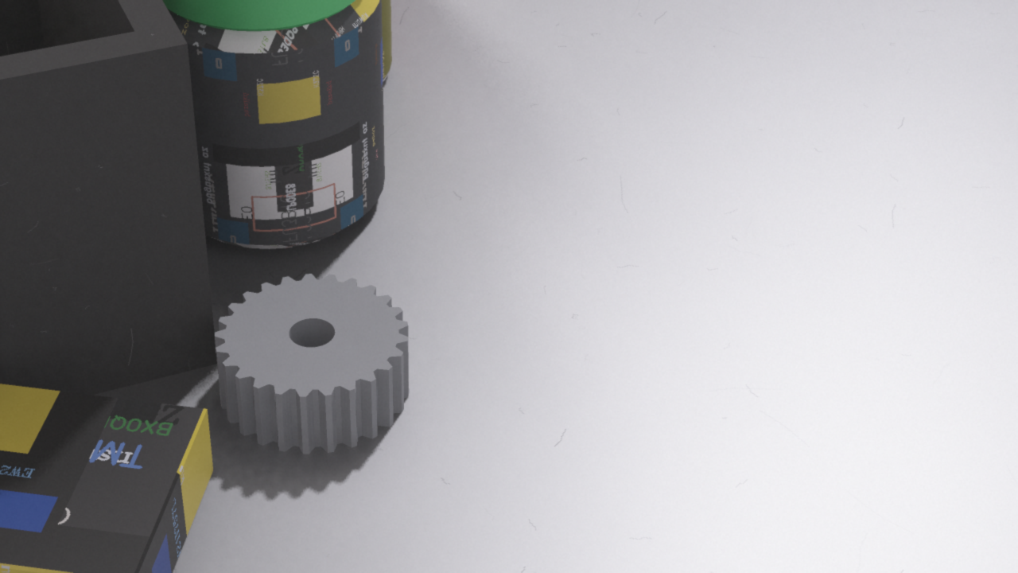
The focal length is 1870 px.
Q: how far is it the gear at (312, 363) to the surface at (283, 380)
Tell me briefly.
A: ~1.2 centimeters
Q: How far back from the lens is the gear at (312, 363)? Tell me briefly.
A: Around 57.3 centimeters.
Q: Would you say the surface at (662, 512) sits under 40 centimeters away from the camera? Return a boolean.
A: False
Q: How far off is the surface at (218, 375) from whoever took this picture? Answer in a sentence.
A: It's 58.4 centimeters away.
